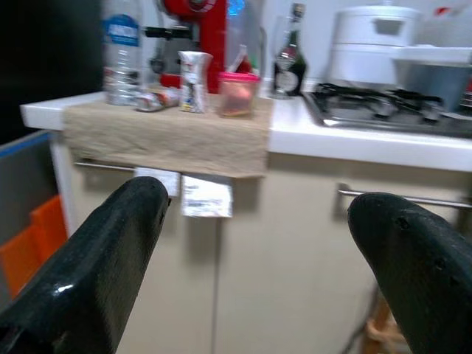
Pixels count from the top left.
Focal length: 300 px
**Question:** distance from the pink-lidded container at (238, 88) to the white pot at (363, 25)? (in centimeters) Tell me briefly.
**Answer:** It comes to 38.4 cm.

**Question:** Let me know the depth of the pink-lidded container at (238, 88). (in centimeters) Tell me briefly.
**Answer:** Around 45.1 cm.

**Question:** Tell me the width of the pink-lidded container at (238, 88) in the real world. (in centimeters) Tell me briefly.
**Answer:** Close to 5.4 cm.

